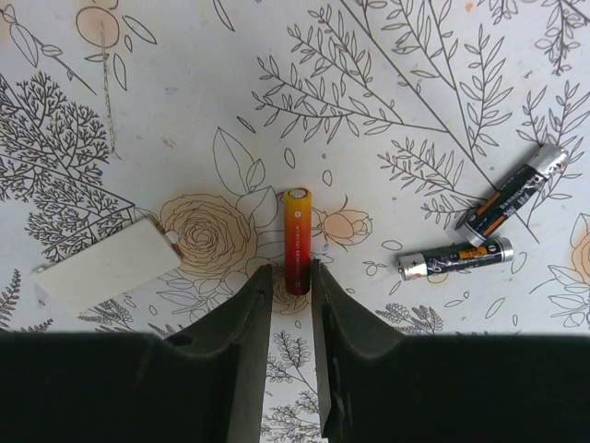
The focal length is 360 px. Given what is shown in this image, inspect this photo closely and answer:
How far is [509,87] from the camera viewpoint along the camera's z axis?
0.117 m

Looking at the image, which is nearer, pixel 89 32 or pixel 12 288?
pixel 89 32

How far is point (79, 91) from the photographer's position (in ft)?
0.385

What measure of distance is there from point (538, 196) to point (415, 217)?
0.153 feet

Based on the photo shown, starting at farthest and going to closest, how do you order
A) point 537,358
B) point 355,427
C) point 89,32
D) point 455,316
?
1. point 455,316
2. point 89,32
3. point 355,427
4. point 537,358

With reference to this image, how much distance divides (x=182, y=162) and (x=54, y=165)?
1.83 inches

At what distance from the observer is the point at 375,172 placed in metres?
0.131

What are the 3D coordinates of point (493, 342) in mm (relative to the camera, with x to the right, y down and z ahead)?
(19, 11, 34)

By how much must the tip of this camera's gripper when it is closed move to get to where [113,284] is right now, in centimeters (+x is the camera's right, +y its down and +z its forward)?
(-7.4, 0.5, 0.0)

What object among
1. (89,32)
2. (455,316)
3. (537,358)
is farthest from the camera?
(455,316)

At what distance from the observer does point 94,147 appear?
12.6 centimetres

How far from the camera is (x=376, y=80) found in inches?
4.57

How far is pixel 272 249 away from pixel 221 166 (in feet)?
0.128

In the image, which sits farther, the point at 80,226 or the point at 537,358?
the point at 80,226

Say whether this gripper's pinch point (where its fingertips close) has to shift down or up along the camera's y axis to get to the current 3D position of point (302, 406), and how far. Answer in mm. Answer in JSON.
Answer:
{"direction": "down", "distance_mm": 78}

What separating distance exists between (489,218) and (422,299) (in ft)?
0.157

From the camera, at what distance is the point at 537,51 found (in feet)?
0.368

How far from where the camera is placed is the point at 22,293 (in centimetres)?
15.7

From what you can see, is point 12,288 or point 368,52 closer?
point 368,52

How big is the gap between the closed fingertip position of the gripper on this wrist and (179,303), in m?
0.053

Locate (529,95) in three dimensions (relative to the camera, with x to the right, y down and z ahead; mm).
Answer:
(77, -43, 118)

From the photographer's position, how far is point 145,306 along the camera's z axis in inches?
6.33

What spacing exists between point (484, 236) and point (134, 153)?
0.428ft

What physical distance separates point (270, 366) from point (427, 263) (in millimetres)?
93

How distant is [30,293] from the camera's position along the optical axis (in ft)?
0.515

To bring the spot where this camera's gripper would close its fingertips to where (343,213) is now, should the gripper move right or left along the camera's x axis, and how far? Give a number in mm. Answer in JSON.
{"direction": "right", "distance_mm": 20}

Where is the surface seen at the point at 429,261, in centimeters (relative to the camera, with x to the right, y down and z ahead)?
(5.2, 1.4, 14.1)
